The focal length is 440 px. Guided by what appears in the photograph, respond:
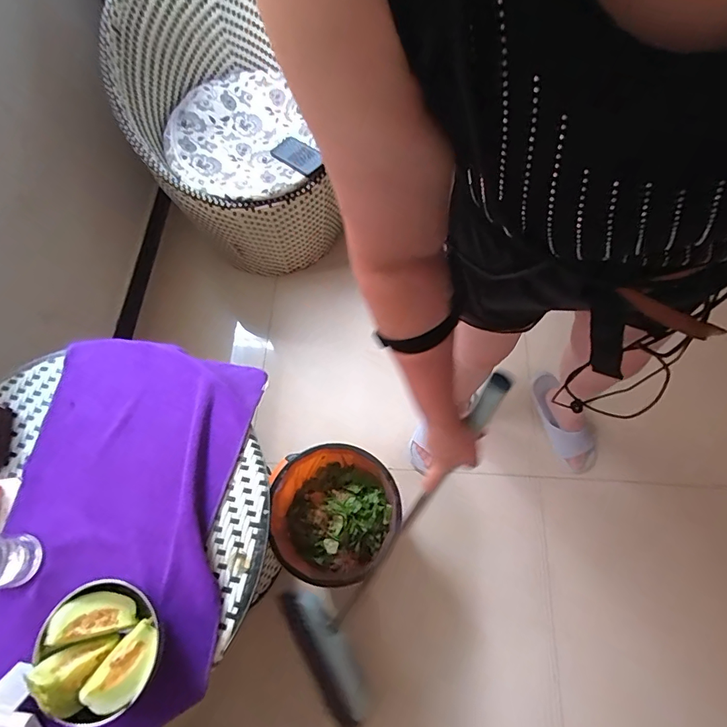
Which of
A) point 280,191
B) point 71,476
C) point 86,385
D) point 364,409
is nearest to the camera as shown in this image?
point 71,476

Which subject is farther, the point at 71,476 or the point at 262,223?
the point at 262,223

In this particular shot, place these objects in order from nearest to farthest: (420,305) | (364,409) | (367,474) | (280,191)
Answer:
(420,305) → (367,474) → (280,191) → (364,409)

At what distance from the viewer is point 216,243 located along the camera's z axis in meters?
1.864

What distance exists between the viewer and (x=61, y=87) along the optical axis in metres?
1.227

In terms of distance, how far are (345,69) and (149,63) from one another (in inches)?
49.80

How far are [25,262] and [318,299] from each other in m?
0.842

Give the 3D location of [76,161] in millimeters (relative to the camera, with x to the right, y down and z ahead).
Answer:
(-854, -601, 1323)

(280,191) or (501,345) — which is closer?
(501,345)

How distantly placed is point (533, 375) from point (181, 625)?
1.020 meters

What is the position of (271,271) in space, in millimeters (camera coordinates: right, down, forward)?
(-301, -301, 1454)

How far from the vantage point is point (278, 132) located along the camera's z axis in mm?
1230

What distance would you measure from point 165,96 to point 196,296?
76.7 centimetres

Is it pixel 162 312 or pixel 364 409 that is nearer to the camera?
pixel 364 409

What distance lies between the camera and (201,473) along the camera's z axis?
65.5 cm

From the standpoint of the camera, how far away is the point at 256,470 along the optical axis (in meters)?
0.674

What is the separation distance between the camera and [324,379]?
153.4 cm

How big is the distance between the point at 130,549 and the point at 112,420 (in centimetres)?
20.0

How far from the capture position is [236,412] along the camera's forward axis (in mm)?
719

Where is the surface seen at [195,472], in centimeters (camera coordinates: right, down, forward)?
(-24.5, 16.0, 65.0)

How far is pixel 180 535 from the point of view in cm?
62.8

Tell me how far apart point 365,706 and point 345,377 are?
2.975 ft

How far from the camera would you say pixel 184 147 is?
118.1 cm
